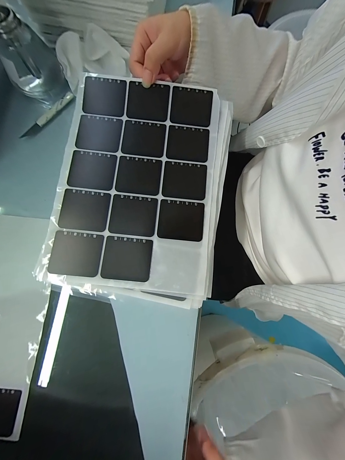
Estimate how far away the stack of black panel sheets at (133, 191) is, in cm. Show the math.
Edges: (160, 82), (121, 294)
Actual span ≈ 27.1 cm
Apparent span = sqrt((160 - 121)^2 + (294 - 82)^2) = 216 px
Focal length ≈ 180 px
Distance = focal length * actual span / apparent span = 180 * 27.1 / 216 = 22.6 cm
